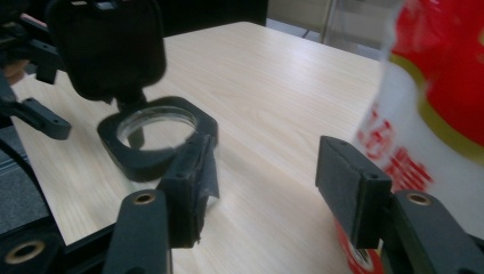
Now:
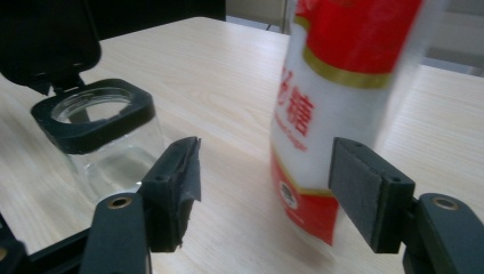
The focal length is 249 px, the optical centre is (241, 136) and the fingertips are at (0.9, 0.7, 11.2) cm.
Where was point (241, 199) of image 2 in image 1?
[295, 238]
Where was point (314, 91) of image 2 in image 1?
[435, 162]
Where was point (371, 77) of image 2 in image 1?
out of view
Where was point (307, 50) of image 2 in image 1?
[428, 108]
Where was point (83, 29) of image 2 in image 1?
[151, 41]
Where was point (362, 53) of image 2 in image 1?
out of view
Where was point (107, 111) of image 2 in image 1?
[169, 132]
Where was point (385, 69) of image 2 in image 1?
out of view
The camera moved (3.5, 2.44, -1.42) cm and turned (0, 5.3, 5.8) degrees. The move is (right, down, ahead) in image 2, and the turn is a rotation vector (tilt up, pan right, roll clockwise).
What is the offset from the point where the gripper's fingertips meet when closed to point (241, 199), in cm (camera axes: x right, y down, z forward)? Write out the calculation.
Same point in image 1: (295, 238)
Lens distortion: small
Corrected for the turn = (295, 238) rotated by (0, -5.3, -5.8) degrees = (281, 232)
Parallax in x = 281 − 241 = 40 px
Pixels from centre = 281 − 241 = 40 px
Depth = (focal length × move right − pixels from centre × move ahead) / parallax = (249 × 3.5 − 40 × (-1.42)) / 40 = (871.5 − (-56.8)) / 40 = 928.3 / 40 = 23.2 cm
Right of the camera = (x − centre x) × depth / focal length = (241 − 241) × 23.2 / 249 = 0.0 cm
Down from the camera = (y − centre y) × depth / focal length = (199 − 136) × 23.2 / 249 = 5.9 cm
Offset = (right, down, depth) − fingertips = (0.0, 5.9, 23.2) − (0.9, 0.7, 11.2) = (-0.9, 5.2, 12.0) cm
Would closing now pinch that exact spot? no
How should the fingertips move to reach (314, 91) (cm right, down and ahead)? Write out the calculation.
Same point in image 1: (435, 162)
Lens distortion: small
Corrected for the turn = (435, 162) rotated by (0, -5.3, -5.8) degrees = (402, 143)
Parallax in x = 402 − 314 = 88 px
Pixels from centre = 402 − 241 = 161 px
Depth = (focal length × move right − pixels from centre × move ahead) / parallax = (249 × 3.5 − 161 × (-1.42)) / 88 = (871.5 − (-228.62)) / 88 = 1100.12 / 88 = 12.5 cm
Right of the camera = (x − centre x) × depth / focal length = (314 − 241) × 12.5 / 249 = 3.7 cm
Down from the camera = (y − centre y) × depth / focal length = (91 − 136) × 12.5 / 249 = -2.3 cm
Offset = (right, down, depth) − fingertips = (3.7, -2.3, 12.5) − (0.9, 0.7, 11.2) = (2.8, -3.0, 1.3) cm
Would closing now pinch that exact spot? no
